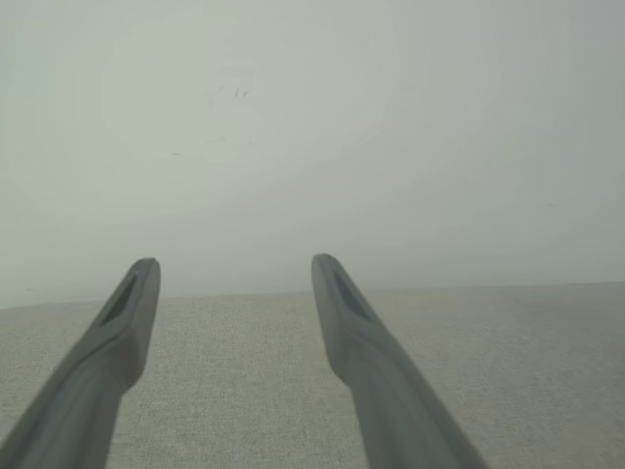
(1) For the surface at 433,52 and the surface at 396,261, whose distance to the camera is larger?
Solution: The surface at 396,261
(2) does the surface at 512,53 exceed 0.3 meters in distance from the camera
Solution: Yes
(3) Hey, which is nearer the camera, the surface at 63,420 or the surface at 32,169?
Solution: The surface at 63,420
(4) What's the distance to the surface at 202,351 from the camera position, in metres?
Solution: About 0.369 meters
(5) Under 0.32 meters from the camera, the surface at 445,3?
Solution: No
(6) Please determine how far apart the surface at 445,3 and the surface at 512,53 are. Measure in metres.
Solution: About 0.135 meters
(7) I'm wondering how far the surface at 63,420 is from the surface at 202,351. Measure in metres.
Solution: About 0.332 meters
